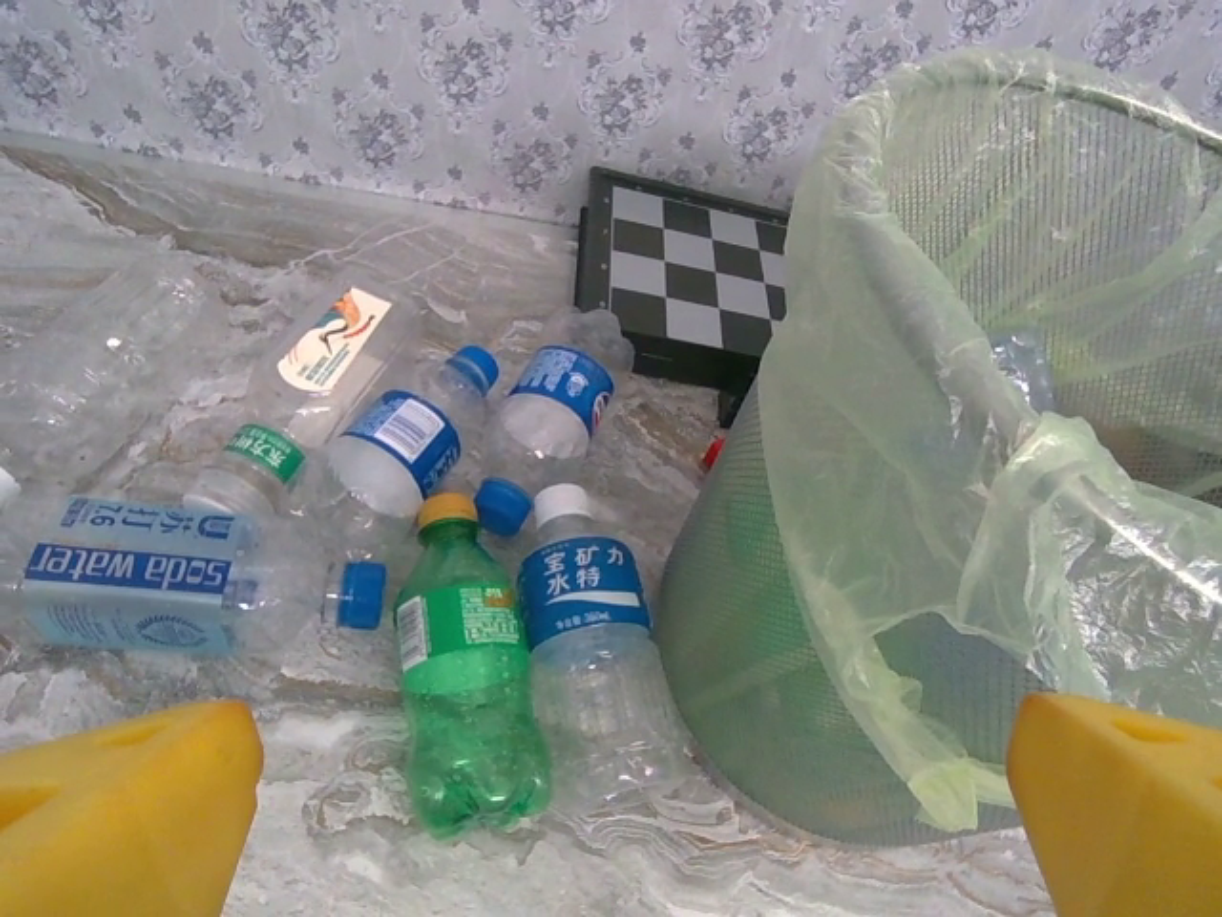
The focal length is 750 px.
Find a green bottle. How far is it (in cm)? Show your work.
Position in the image: (464, 679)
Edges: (458, 493), (480, 825)
Size in pixels = sqrt((480 - 458)^2 + (825 - 493)^2) = 333 px
Actual size: about 15.8 cm
Depth = focal length * actual size / size in pixels = 750 * 15.8 / 333 = 35.6 cm
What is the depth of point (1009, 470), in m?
0.144
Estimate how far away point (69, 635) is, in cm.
32.0
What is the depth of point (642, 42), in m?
0.524
